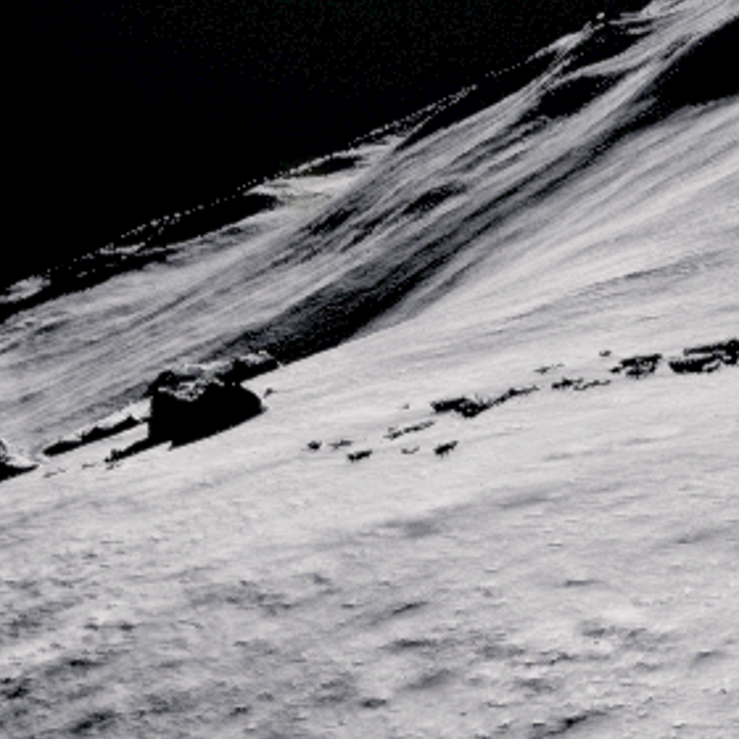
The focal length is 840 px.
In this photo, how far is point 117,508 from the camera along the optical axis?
2589 cm

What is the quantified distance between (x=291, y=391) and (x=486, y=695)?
3911cm

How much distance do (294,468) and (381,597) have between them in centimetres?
1193

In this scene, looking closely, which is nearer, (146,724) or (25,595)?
(146,724)

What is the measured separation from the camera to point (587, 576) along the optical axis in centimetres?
1157

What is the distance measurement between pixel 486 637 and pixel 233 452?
70.9 feet

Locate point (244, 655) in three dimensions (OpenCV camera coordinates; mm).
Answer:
(-1951, 4328, 12757)

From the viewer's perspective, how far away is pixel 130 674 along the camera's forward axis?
13650 millimetres

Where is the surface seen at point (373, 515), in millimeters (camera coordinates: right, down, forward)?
(-7, 2987, 17392)

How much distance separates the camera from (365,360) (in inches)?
2051

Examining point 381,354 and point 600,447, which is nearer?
point 600,447

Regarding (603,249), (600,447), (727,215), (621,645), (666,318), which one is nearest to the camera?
(621,645)

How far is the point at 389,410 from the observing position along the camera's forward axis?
1259 inches

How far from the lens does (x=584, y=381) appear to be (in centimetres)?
2838

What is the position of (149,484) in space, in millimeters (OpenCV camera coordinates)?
(-7739, 3995, 28751)

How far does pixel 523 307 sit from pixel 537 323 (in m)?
7.14

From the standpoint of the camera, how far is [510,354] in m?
38.5

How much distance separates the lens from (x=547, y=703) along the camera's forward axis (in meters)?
9.02

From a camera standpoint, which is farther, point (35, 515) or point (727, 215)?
point (727, 215)

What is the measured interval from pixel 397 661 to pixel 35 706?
22.7 ft

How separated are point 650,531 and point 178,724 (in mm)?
7060

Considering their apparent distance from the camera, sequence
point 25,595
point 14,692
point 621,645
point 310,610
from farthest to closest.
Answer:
1. point 25,595
2. point 14,692
3. point 310,610
4. point 621,645

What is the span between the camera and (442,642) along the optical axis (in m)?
11.0
